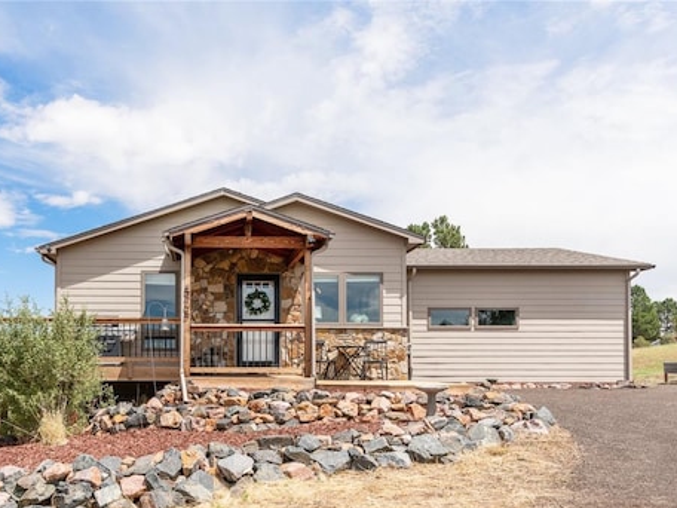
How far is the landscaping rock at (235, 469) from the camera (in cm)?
644.1
